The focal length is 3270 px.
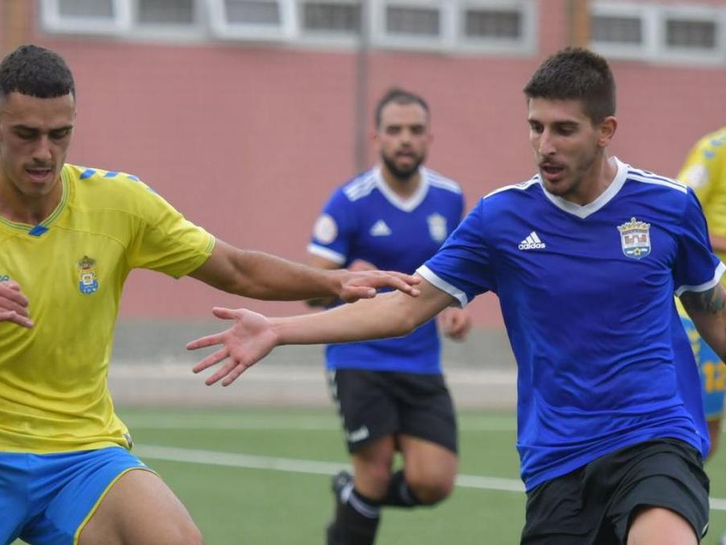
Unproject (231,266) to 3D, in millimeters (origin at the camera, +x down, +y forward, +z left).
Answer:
(-22, 10950, 442)

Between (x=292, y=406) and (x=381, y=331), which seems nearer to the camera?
(x=381, y=331)

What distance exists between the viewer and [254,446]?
2535 cm

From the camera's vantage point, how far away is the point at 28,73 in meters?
10.1

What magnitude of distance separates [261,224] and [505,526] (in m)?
13.9

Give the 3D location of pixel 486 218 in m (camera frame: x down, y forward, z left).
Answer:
(-0.17, 10.48, -0.40)

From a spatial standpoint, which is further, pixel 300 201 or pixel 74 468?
pixel 300 201

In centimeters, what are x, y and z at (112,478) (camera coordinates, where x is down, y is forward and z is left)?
(63, 1005, 77)

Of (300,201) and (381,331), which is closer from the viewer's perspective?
(381,331)

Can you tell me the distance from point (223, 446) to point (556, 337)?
49.4ft

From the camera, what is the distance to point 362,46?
32.0m

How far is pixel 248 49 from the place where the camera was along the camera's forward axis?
31.9 m

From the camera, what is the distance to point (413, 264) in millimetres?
16081

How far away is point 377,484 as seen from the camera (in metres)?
15.5

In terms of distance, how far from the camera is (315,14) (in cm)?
3203

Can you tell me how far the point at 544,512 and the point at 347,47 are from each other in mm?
22272

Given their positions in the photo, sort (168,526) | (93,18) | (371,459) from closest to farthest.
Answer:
(168,526) → (371,459) → (93,18)

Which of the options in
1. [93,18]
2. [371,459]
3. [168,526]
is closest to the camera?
[168,526]

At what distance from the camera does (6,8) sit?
3068 centimetres

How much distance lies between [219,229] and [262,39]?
75.0 inches

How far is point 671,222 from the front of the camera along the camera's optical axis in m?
10.3

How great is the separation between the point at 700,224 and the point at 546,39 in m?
22.8

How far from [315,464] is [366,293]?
42.5 ft
